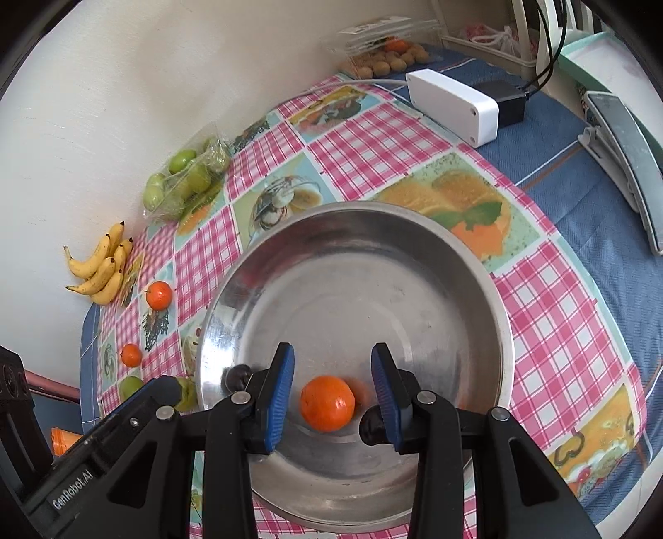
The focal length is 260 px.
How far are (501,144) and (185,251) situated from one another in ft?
1.36

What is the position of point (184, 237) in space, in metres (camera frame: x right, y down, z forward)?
(-0.221, -0.073, 0.336)

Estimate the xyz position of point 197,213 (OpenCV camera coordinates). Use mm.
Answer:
(-205, -111, 342)

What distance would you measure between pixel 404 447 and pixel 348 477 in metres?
0.12

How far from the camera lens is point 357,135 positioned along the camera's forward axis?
0.26 metres

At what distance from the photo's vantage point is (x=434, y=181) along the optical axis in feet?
0.64

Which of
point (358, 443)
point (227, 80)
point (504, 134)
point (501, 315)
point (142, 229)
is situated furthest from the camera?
point (142, 229)

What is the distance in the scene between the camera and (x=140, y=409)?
0.10 metres

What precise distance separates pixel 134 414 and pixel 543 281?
26.4 centimetres

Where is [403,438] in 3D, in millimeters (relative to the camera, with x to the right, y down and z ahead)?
(22, 45, 63)

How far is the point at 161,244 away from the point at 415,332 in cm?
43.2

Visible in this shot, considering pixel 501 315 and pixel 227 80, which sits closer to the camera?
pixel 501 315

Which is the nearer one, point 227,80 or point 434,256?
point 434,256

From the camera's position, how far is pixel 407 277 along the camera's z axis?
176mm

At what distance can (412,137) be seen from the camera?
0.733 feet

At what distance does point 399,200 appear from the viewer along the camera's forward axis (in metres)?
0.20

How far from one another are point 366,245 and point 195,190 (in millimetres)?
319

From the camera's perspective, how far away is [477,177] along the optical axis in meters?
0.18

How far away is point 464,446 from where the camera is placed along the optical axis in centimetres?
6.2

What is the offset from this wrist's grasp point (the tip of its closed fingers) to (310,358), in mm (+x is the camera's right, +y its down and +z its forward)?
(-16, 20, 61)

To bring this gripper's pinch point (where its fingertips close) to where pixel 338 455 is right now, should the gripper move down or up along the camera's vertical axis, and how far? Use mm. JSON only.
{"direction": "down", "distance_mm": 86}

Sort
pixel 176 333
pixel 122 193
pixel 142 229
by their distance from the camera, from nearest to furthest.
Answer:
pixel 176 333
pixel 122 193
pixel 142 229

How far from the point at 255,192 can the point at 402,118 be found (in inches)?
7.87

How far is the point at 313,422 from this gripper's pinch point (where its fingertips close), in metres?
0.05

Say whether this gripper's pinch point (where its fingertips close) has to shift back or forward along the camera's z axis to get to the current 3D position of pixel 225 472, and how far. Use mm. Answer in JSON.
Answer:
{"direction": "back", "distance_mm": 83}

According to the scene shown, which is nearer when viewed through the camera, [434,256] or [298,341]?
[434,256]

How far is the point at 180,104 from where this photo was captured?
314mm
